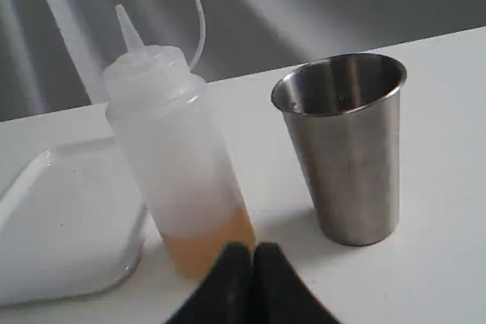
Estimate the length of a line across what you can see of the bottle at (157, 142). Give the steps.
Physical size ≈ 6.6 cm
Endpoints: (125, 157), (213, 117)
Size in the image = √((213 − 125)² + (157 − 117)²) = 97 px
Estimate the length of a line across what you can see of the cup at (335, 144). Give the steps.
Physical size ≈ 14.2 cm
Endpoints: (330, 239), (340, 55)
Size in the image = √((340 − 330)² + (239 − 55)²) = 184 px
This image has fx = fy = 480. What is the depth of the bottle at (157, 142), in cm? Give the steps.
Depth = focal length × physical size ÷ size in the image = 480 × 6.6 ÷ 97 = 32.7 cm
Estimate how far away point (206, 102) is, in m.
0.324
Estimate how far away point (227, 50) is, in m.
1.067
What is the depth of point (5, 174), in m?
0.607
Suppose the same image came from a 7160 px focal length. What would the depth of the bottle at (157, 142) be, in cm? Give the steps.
Depth = focal length × physical size ÷ size in the image = 7160 × 6.6 ÷ 97 = 487.2 cm
